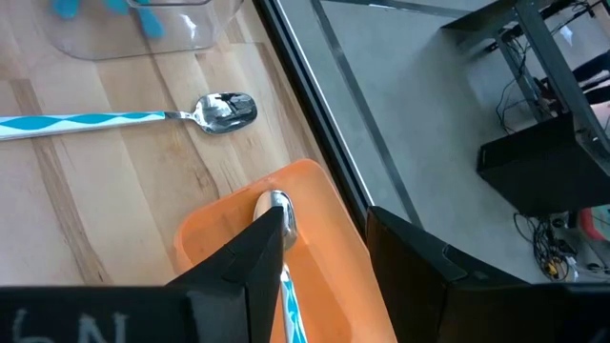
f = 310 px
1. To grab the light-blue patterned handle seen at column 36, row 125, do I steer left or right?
Left
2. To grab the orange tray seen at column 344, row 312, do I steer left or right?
Right
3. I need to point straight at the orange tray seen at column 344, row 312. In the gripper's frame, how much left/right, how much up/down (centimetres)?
2.9 centimetres right; 17.7 centimetres down
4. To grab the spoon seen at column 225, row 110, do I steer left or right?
Left
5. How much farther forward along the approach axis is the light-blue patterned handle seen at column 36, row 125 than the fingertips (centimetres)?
Approximately 11.3 centimetres
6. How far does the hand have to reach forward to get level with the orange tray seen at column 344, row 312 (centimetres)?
Approximately 13.2 centimetres
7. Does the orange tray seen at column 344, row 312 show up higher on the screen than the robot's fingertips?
Nope
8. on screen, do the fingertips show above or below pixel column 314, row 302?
Above
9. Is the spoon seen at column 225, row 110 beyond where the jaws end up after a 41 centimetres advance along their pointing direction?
Nope
